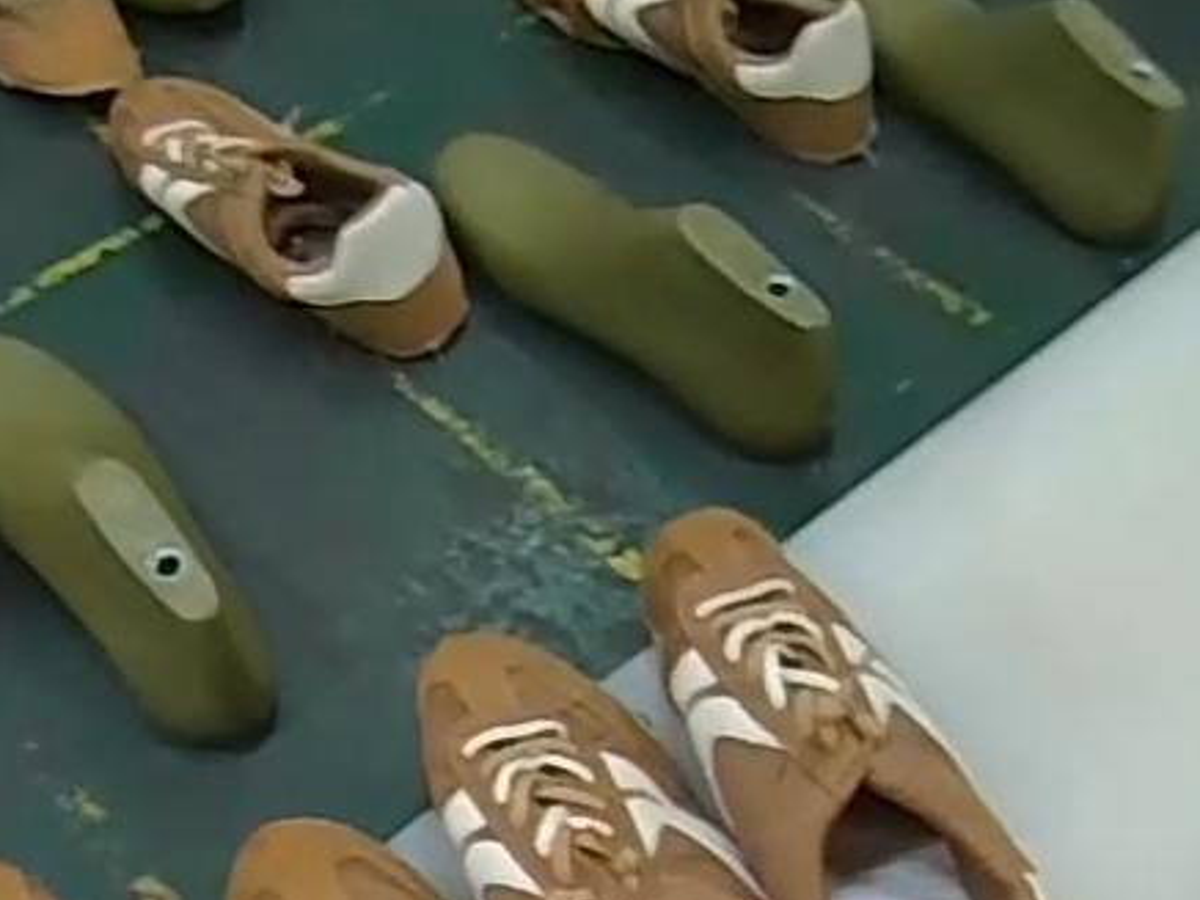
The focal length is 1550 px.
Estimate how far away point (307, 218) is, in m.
0.80
